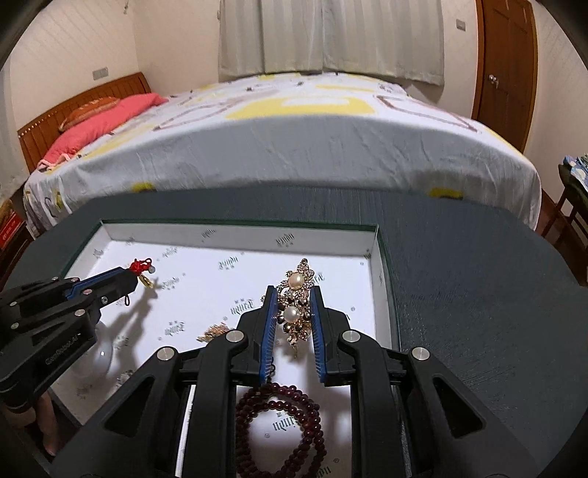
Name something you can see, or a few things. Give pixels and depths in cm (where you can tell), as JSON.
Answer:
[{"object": "shallow white tray", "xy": [235, 233], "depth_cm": 19.6}, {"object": "dark red bead bracelet", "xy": [279, 426]}, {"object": "gold pearl brooch", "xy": [296, 298], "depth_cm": 12.3}]

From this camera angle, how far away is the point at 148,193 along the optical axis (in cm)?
36.8

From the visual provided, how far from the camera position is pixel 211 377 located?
0.06 m

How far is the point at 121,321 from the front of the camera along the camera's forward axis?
0.15m

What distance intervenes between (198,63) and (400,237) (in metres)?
2.00

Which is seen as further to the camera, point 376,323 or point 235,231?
point 235,231

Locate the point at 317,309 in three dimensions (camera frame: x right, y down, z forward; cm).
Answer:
(1.1, 3.2, 9.6)

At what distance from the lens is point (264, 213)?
272 millimetres

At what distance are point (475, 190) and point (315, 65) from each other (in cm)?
145.0

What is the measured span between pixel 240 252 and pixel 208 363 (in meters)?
0.15

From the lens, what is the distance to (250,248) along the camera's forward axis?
20.4 cm

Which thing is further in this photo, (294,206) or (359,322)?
(294,206)

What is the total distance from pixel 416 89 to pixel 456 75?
1.324 feet

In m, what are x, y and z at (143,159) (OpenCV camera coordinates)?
(-0.309, -0.160, 0.370)

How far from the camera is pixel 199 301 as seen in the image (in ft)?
0.56

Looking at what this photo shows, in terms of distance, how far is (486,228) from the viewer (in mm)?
228

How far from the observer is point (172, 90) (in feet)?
4.86
